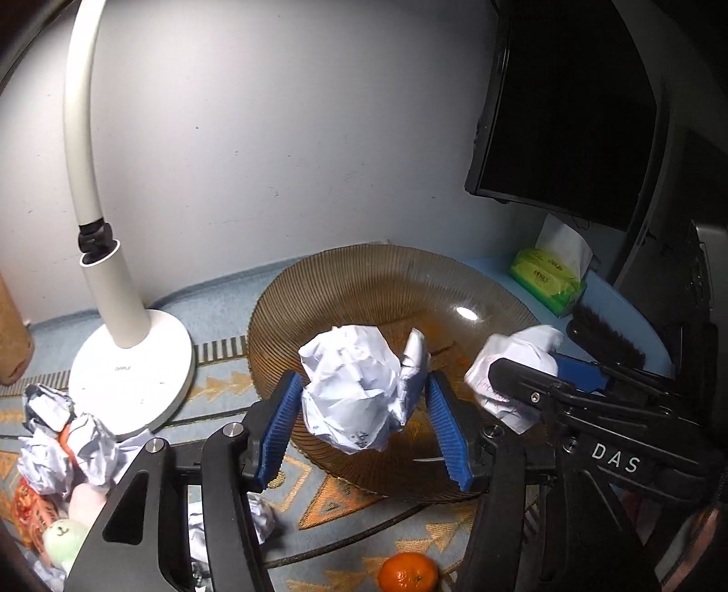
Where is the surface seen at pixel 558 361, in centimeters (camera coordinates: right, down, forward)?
(13.1, 3.8, 14.9)

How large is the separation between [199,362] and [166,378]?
0.04m

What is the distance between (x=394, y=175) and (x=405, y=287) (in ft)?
0.47

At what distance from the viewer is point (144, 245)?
23.5 cm

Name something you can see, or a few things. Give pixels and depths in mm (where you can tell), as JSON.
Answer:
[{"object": "ribbed amber glass plate", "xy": [364, 282]}, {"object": "tangerine", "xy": [407, 571]}, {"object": "dark brush", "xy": [605, 337]}, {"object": "crumpled white paper ball", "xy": [355, 391], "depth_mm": 97}, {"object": "monitor", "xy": [568, 113]}, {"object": "white desk lamp", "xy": [131, 377], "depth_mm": 186}]

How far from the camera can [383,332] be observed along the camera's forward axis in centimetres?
30.6

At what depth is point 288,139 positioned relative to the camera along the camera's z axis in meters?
0.25

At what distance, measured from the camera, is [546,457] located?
63 mm

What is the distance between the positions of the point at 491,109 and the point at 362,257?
8.34 inches

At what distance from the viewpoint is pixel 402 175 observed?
33.0 centimetres

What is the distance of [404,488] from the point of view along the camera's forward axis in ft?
0.43

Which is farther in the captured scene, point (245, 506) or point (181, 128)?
point (181, 128)

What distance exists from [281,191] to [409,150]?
166 mm

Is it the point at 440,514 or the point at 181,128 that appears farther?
the point at 181,128

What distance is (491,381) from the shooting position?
0.14m

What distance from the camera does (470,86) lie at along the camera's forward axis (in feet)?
0.89

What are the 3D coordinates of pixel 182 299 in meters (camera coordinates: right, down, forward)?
(-0.215, -0.005, 0.289)
